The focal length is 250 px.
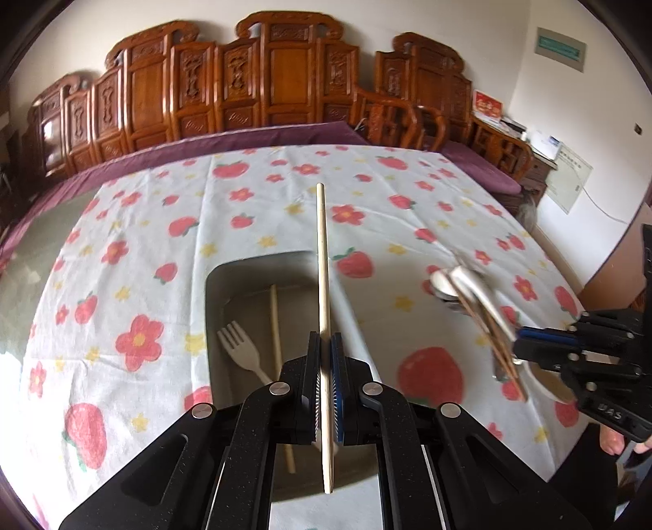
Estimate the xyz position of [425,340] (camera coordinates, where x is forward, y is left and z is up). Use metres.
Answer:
(0.254, -0.109, -0.069)

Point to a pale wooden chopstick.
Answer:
(323, 253)

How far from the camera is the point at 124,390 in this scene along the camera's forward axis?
0.571 feet

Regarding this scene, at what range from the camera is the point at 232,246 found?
1.046ft

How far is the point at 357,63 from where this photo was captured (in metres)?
0.909

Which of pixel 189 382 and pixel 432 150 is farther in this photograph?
pixel 432 150

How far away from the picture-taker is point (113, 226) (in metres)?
0.328

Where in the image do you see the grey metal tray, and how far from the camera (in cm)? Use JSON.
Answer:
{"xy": [209, 294], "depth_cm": 20.8}

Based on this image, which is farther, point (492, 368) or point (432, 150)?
point (432, 150)

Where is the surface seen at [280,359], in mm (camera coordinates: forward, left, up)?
(222, 42, -76)

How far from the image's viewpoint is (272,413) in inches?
2.70

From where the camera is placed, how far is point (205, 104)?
2.809 feet

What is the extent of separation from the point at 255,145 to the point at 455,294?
0.865 metres

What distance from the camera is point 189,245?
312 mm

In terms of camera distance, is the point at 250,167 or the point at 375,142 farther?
the point at 375,142

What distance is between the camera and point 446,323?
0.271 meters

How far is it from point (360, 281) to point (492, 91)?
1944 mm

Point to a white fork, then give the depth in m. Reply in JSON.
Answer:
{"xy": [241, 354], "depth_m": 0.217}

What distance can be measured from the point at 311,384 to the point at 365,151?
633mm

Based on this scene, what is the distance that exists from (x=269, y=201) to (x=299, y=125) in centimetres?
84.9
